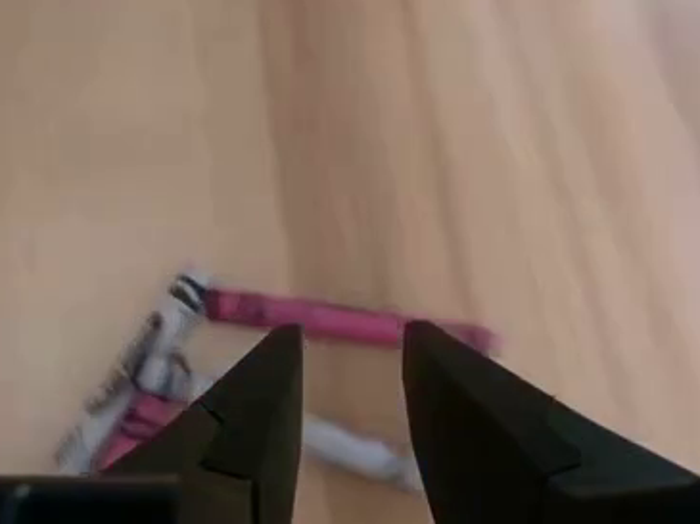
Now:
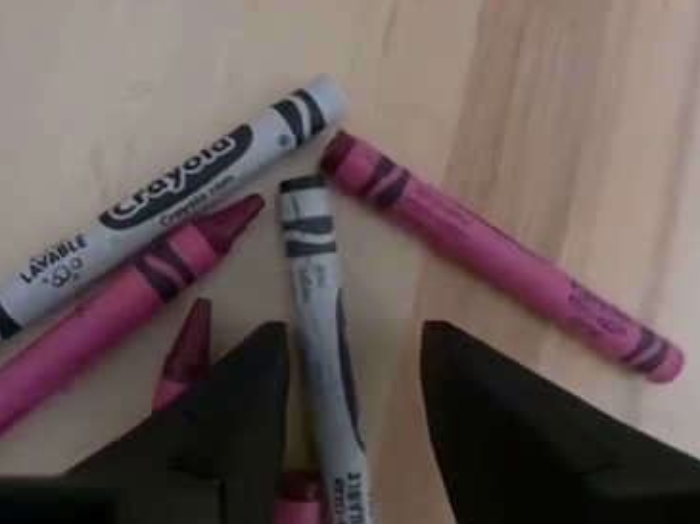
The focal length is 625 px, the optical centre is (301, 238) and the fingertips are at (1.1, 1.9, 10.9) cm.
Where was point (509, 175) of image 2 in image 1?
[337, 274]
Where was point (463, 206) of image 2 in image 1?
[308, 300]
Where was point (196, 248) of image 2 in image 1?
[152, 403]
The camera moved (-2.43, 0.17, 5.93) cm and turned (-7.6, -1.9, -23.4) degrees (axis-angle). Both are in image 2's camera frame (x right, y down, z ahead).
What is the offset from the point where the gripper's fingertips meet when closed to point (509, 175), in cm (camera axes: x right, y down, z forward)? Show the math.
In image 1: (337, 274)
Lens distortion: small
Corrected for the turn = (337, 274) rotated by (7.6, 1.9, 23.4) degrees = (357, 209)
Shift in x = 357 - 509 = -152 px
Pixels from centre = 357 - 301 = 56 px
Depth = (focal length * move right - pixels from centre * move ahead) / shift = (625 * (-2.43) - 56 * 5.93) / (-152) = (-1518.75 - 332.08) / (-152) = -1850.83 / (-152) = 12.2 cm
Right of the camera = (x - centre x) * depth / focal length = (509 - 301) * 12.2 / 625 = 4.1 cm
Down from the camera = (y - centre y) * depth / focal length = (175 - 238) * 12.2 / 625 = -1.2 cm
From the fingertips = (right, down, depth) - fingertips = (4.1, -1.2, 12.2) - (1.1, 1.9, 10.9) = (3.0, -3.1, 1.3) cm
Between the fingers? no
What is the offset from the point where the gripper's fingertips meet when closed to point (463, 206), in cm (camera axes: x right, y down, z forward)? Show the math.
In image 1: (308, 300)
Lens distortion: small
Corrected for the turn = (308, 300) rotated by (7.6, 1.9, 23.4) degrees = (320, 221)
Shift in x = 320 - 463 = -143 px
Pixels from centre = 320 - 301 = 19 px
Depth = (focal length * move right - pixels from centre * move ahead) / shift = (625 * (-2.43) - 19 * 5.93) / (-143) = (-1518.75 - 112.67) / (-143) = -1631.42 / (-143) = 11.4 cm
Right of the camera = (x - centre x) * depth / focal length = (463 - 301) * 11.4 / 625 = 3.0 cm
Down from the camera = (y - centre y) * depth / focal length = (206 - 238) * 11.4 / 625 = -0.6 cm
From the fingertips = (right, down, depth) - fingertips = (3.0, -0.6, 11.4) - (1.1, 1.9, 10.9) = (1.9, -2.5, 0.5) cm
Between the fingers? no
